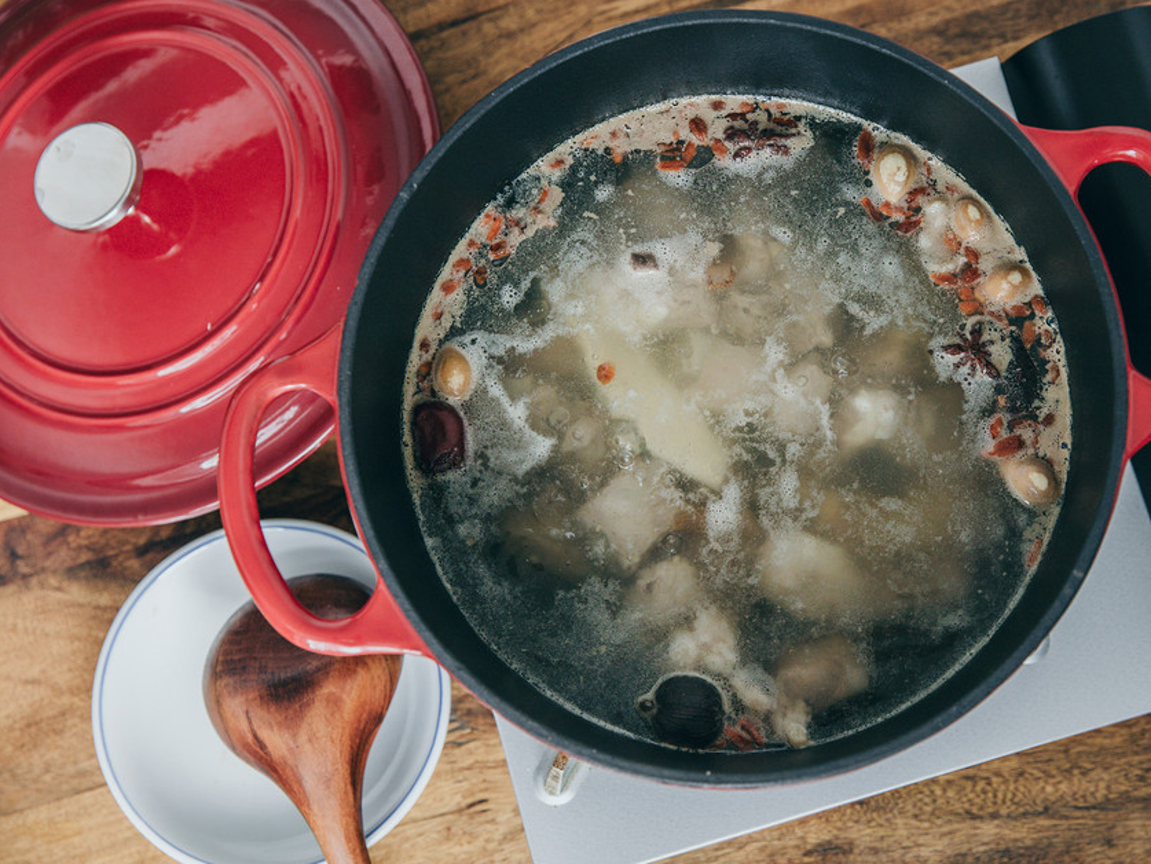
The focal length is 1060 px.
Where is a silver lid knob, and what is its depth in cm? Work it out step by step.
Position in the image: (88, 176)
Opposite edges: (58, 224), (117, 131)
Size in the image = sqrt((117 - 58)**2 + (224 - 131)**2) = 110 px
Actual size ~ 4.0 cm
Depth = focal length * actual size / size in the image = 1060 * 4.0 / 110 = 38.5 cm
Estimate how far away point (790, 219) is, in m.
0.465
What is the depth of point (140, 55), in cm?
43.1
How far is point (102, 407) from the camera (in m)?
0.427
